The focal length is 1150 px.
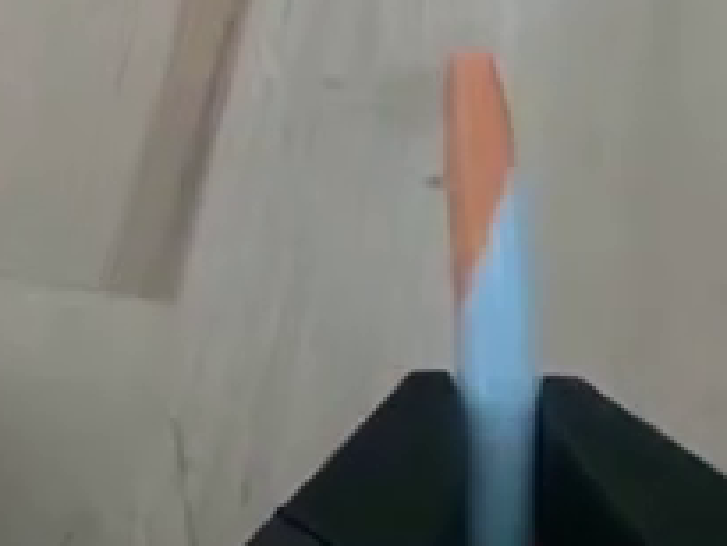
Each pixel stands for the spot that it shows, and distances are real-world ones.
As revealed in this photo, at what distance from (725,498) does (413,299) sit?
0.279ft

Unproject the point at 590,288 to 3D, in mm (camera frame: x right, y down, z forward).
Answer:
(32, 2, 164)

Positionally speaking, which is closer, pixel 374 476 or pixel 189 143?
pixel 374 476

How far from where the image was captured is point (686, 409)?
157 mm

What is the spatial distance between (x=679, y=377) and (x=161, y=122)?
0.083 metres

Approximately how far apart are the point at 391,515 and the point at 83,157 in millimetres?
104

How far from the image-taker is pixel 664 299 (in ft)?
0.537

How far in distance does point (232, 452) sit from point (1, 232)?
45mm

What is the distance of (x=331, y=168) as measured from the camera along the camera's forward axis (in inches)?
6.63

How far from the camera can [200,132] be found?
0.169 meters

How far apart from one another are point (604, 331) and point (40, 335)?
3.04 inches

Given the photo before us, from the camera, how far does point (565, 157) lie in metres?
0.172

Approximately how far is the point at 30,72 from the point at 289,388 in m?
0.062

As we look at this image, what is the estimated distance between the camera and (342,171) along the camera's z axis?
0.168 m

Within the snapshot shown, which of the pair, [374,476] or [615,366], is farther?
[615,366]

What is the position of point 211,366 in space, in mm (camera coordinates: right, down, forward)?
(-20, 12, 155)

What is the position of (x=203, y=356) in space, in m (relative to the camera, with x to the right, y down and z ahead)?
(-0.021, 0.011, 0.155)

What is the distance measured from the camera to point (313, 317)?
159 millimetres

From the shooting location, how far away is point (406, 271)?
163 millimetres

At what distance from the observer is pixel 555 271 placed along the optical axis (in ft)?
0.539

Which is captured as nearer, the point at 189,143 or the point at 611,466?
the point at 611,466
